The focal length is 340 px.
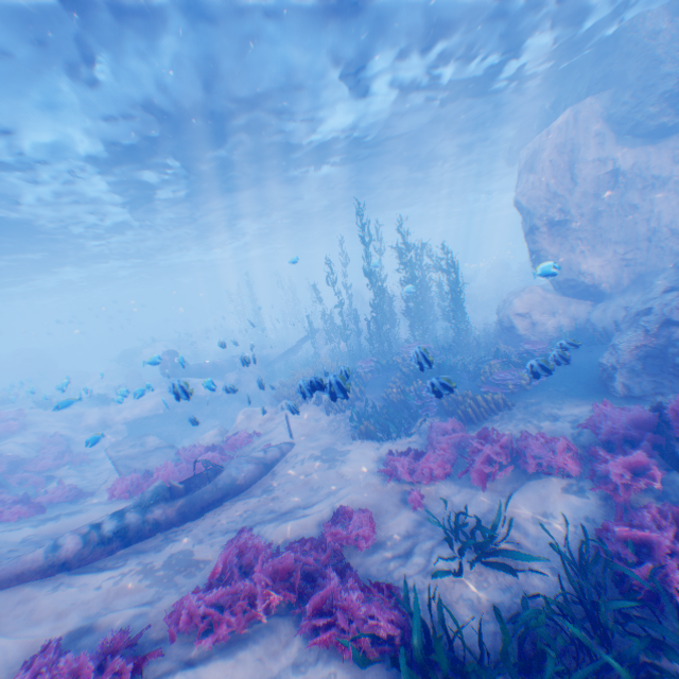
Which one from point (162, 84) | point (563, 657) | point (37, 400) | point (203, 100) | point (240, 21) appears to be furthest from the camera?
point (37, 400)

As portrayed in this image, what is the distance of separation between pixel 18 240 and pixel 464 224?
218 ft

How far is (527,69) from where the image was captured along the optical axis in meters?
15.0

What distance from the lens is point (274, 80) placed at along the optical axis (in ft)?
39.8

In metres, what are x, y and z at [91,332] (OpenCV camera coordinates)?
(-41.16, -1.15, 56.41)

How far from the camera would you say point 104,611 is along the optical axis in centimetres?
547

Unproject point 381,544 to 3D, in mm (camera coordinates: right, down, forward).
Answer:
(831, 4070, 6730)

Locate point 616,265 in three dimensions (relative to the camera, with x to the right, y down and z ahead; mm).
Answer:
(10770, -2862, 13180)

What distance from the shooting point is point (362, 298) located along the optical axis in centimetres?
4800

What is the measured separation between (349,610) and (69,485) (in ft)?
41.6

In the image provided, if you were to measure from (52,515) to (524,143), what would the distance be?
28.5 meters

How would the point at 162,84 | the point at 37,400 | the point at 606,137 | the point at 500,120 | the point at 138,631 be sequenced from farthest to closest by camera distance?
1. the point at 37,400
2. the point at 500,120
3. the point at 606,137
4. the point at 162,84
5. the point at 138,631

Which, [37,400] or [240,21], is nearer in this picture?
[240,21]

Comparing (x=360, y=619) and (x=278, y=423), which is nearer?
(x=360, y=619)

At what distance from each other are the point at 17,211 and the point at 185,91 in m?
14.1

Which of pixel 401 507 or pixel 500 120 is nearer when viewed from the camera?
pixel 401 507

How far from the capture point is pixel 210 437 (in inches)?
552

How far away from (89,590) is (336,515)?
4.65 m

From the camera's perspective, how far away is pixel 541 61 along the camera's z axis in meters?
14.5

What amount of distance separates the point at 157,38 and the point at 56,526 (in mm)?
13119

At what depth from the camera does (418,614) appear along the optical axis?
4566mm

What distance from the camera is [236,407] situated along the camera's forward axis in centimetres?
2312

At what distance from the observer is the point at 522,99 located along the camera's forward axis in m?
17.8
